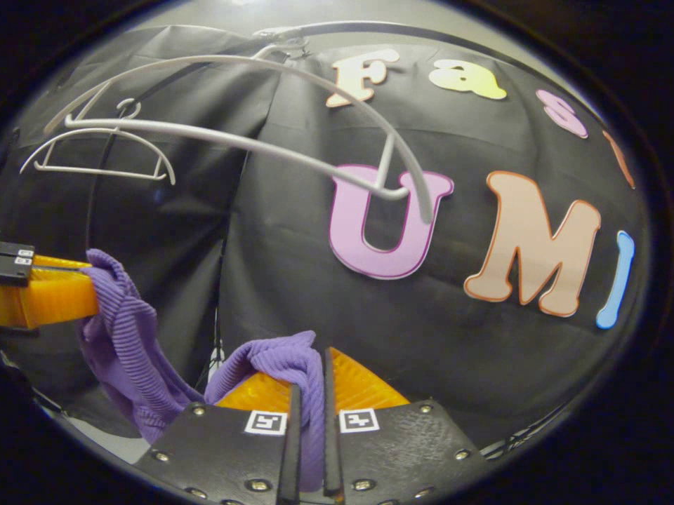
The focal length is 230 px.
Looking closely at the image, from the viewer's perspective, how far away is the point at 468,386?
1.232 feet

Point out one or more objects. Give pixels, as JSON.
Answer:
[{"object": "purple garment", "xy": [128, 351]}]

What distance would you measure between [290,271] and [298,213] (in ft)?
0.62

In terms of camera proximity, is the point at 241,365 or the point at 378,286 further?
the point at 378,286

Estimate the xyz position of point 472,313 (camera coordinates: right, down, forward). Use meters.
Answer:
(0.299, 0.145, 0.408)

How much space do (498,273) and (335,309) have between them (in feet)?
1.33

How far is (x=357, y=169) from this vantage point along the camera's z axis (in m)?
0.53

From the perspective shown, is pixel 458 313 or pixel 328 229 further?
pixel 328 229

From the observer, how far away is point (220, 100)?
50.8cm

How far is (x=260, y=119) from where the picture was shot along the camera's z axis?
24.25 inches

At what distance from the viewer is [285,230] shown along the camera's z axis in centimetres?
63.6

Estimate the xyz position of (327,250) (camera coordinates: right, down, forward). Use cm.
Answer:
(-2.5, -0.7, 59.2)

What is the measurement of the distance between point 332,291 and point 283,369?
0.48 metres

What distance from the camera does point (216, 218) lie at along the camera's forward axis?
2.230ft

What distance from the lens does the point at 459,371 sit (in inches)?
15.64

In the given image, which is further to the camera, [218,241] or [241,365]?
[218,241]

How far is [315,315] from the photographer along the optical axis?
57.8 cm

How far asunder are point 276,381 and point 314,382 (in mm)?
20
